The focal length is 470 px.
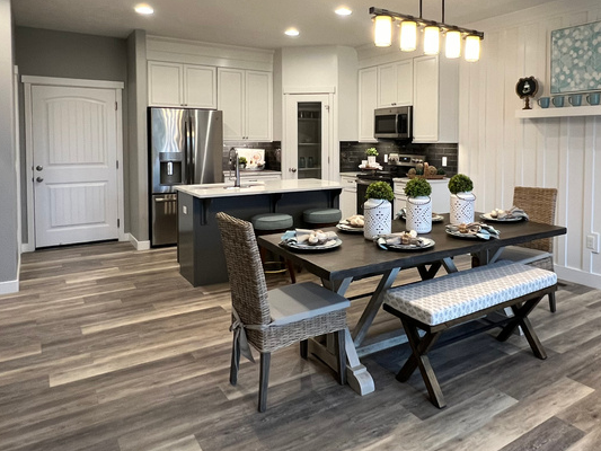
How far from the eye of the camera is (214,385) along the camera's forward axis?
9.23 ft

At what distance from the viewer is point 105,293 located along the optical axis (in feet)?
14.6

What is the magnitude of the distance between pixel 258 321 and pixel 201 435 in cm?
53

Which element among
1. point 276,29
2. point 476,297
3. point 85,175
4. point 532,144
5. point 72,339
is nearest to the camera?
point 476,297

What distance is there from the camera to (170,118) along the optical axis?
19.4 ft

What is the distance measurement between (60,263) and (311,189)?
2.82 m

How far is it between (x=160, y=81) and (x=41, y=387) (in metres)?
3.99

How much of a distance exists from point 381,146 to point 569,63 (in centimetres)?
307

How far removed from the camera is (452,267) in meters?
3.08

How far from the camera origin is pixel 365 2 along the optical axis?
4.14 m

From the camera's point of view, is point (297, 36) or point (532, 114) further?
point (297, 36)

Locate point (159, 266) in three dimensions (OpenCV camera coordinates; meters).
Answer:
(-1.39, 0.36, 5.30)

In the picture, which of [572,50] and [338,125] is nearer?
[572,50]

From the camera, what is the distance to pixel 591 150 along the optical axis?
12.4ft

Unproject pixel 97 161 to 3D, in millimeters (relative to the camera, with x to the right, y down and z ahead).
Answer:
(-2479, -878, 6364)

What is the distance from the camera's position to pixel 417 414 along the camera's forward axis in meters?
2.39

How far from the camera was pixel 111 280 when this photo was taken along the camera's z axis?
4858 millimetres

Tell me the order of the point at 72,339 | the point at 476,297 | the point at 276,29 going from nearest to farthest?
the point at 476,297
the point at 72,339
the point at 276,29

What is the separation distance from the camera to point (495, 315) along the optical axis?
3352mm

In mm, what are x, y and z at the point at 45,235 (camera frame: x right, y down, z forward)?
(-2953, 25, 6264)

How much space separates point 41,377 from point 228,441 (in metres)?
1.33

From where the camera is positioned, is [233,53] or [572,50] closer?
[572,50]

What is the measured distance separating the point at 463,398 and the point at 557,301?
5.88 ft
